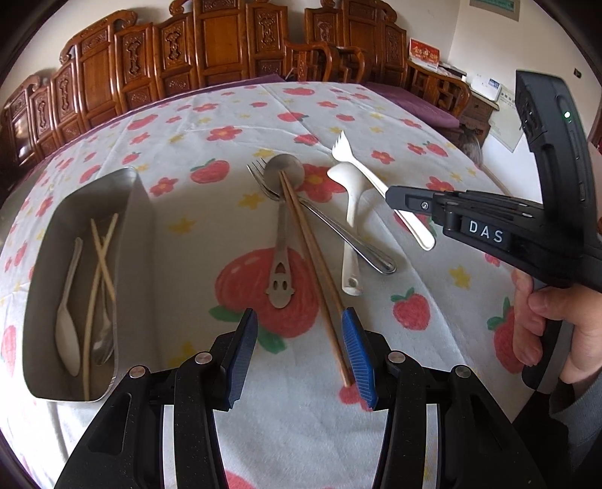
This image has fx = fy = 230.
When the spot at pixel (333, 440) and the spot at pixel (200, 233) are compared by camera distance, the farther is the spot at pixel (200, 233).
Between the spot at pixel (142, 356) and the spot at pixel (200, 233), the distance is 12 cm.
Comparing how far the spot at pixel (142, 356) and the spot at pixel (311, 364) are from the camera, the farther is the spot at pixel (311, 364).
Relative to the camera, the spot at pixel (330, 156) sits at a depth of 28 cm.
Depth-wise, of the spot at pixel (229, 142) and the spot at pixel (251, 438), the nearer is the spot at pixel (251, 438).
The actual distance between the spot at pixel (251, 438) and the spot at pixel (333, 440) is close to 5 cm.
